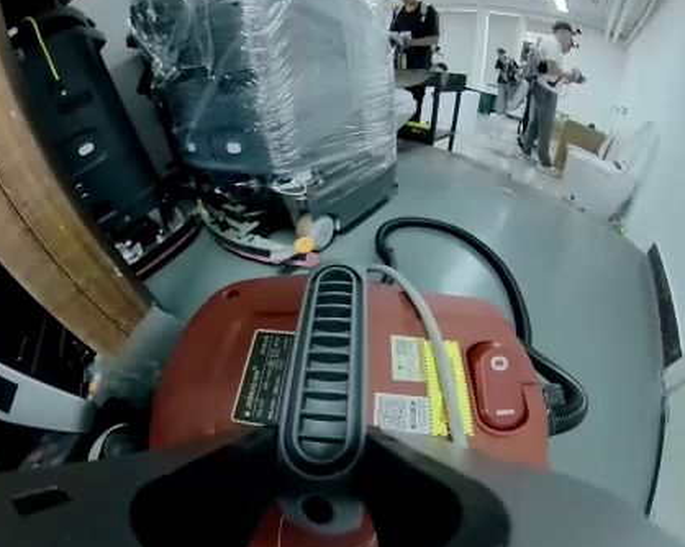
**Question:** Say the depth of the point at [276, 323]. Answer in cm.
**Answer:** About 15.1 cm.

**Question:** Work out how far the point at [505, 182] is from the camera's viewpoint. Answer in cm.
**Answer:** About 137.3 cm.

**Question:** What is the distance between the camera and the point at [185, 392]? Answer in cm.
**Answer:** About 11.5 cm.

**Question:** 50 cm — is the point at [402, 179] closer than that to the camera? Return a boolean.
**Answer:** False

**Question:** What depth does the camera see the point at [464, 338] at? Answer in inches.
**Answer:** About 5.8 in.

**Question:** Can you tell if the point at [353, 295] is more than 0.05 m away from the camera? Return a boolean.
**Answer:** True

